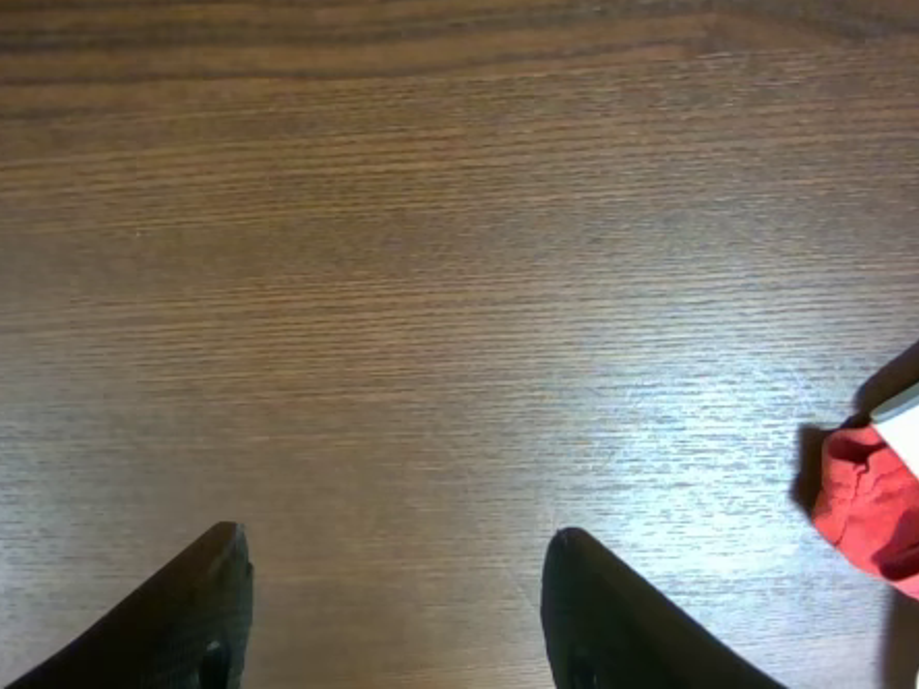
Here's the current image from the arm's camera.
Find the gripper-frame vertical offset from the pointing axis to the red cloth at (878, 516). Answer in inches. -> 3.4 inches down
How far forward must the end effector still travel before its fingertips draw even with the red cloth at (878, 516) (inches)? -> 4.3 inches
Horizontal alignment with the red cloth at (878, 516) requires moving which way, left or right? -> right
